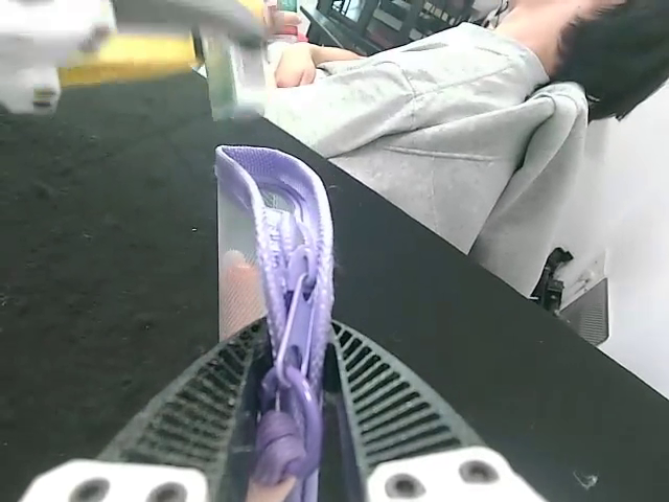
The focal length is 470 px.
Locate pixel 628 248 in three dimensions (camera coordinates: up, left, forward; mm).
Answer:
(-4, -658, 1045)

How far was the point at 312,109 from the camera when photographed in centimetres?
59.9

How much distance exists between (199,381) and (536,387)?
0.398m

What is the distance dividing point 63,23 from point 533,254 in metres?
0.631

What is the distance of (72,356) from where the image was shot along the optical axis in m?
0.299

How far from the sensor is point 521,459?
36.9 centimetres

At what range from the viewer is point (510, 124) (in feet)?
1.758

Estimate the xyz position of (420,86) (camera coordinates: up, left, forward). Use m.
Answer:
(0.190, -0.108, 0.563)

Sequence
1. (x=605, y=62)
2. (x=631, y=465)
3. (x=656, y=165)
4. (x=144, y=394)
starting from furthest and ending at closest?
(x=656, y=165) > (x=605, y=62) > (x=631, y=465) > (x=144, y=394)

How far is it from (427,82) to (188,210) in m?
0.325

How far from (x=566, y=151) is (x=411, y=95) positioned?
19.2 centimetres

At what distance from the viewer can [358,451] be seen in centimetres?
8.5

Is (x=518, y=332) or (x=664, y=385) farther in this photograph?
(x=664, y=385)

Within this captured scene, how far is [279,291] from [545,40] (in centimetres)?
61.1

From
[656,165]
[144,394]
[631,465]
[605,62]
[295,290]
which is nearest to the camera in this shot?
[295,290]

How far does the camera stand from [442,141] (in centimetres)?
55.7

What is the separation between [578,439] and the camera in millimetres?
403

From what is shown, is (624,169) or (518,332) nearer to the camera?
(518,332)

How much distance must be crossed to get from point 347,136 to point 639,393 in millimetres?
416

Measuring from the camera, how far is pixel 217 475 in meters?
0.079

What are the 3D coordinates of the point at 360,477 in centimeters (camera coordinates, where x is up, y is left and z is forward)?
(-3.8, -0.5, 7.9)

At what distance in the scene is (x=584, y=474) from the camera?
1.253 ft

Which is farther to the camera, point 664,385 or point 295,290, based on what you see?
point 664,385
